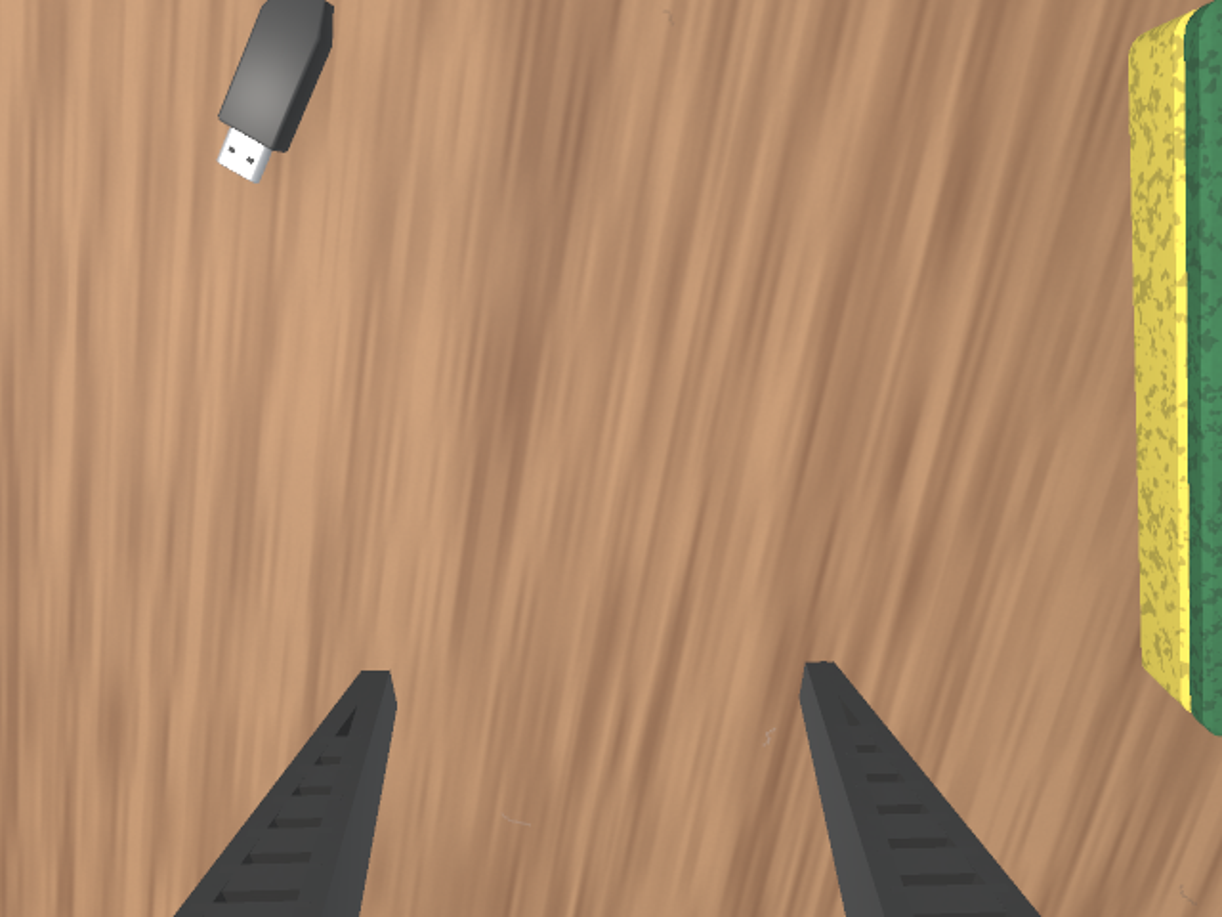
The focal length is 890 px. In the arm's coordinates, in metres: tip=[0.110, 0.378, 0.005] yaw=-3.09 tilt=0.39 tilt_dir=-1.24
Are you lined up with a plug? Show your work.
Plug: pixel (273, 83)
Where the gripper would land: (623, 571)
Offset right in the picture ≈ -0.058 m
Offset up in the picture ≈ 0.090 m
Picture right, in the arm's axes = (cos(yaw), sin(yaw)) = (cos(-3.09), sin(-3.09)) = (-0.999, -0.052)
Picture up, in the arm's axes = (-sin(yaw), cos(yaw)) = (0.052, -0.999)
Move = offset right * picture right + offset up * picture up = -0.058 * (-0.999, -0.052) + 0.090 * (0.052, -0.999) = (0.063, -0.087) m
Goal = tip + move = (0.110, 0.378) + (0.063, -0.087) = (0.173, 0.291) m
Distance to move = sqrt(0.063^2 + (-0.087)^2) = 0.107 m
Lined up (within 0.02 m)? 0.107 >= 0.02, so no
